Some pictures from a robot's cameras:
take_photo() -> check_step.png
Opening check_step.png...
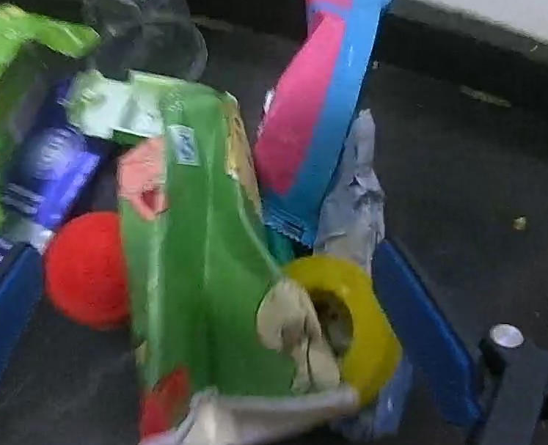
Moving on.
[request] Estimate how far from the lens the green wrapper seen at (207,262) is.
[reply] ~0.139m
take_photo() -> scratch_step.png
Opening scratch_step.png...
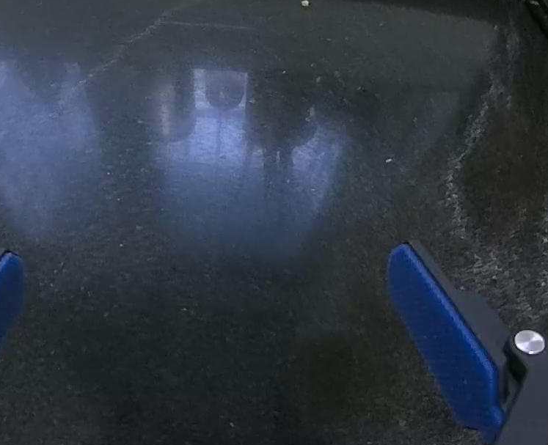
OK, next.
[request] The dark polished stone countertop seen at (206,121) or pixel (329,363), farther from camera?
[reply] The dark polished stone countertop seen at (206,121)
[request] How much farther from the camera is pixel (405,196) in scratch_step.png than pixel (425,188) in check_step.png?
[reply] 0.048m
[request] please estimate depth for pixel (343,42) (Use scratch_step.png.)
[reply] ~0.326m
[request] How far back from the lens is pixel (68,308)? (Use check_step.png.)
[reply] ~0.166m
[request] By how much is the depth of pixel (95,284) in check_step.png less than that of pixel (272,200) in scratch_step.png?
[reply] 0.079m
